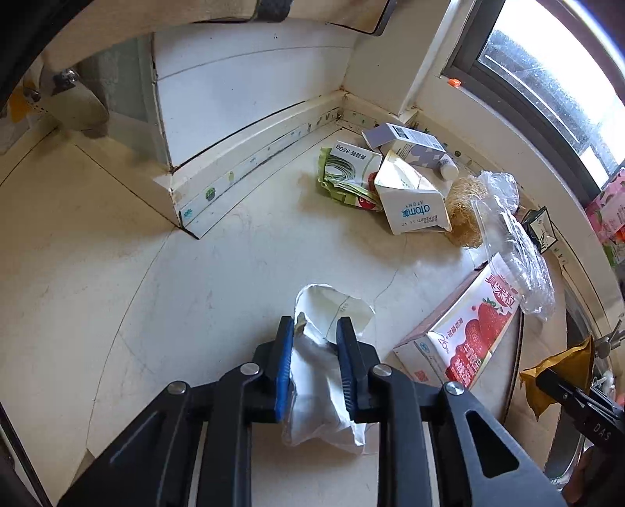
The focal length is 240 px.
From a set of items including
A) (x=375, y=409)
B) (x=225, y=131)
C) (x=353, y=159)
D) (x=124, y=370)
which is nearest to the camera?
(x=375, y=409)

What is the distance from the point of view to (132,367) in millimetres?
110

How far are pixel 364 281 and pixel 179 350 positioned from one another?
0.136 meters

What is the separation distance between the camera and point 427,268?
195 mm

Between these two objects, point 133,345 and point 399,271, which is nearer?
point 133,345

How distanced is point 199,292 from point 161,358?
5.1 cm

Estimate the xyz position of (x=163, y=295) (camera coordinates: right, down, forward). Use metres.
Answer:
(-0.098, 0.021, 0.138)

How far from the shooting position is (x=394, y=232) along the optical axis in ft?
0.640

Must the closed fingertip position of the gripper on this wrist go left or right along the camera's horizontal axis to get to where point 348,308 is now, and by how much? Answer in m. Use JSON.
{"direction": "right", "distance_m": 0.021}

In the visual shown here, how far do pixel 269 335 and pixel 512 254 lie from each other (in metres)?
0.207

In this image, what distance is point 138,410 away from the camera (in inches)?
3.84

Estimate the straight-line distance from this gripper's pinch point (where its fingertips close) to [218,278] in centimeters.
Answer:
7.0

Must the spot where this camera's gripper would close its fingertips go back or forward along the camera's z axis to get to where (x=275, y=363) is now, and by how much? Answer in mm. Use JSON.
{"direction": "back", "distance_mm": 46}

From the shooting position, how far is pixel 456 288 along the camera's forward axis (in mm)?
189

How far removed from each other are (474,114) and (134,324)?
492mm

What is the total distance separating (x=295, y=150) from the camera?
23.5 centimetres

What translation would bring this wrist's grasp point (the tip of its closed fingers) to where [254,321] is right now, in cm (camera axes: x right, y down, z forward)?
(-3.5, 0.1, 1.4)

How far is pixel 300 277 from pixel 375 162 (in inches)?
5.45

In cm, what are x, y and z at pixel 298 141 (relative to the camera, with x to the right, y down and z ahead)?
(-1.4, -13.6, 24.4)

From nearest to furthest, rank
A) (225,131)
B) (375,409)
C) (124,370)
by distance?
(375,409) < (124,370) < (225,131)

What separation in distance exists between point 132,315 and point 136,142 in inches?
5.04

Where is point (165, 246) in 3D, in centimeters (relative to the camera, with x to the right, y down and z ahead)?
(-10.8, -1.3, 15.5)

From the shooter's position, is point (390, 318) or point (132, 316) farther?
point (390, 318)

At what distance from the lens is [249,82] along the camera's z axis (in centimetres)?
14.1

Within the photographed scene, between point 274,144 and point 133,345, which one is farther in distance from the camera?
point 274,144

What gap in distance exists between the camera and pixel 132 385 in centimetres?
10.4

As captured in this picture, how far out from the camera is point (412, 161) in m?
0.270
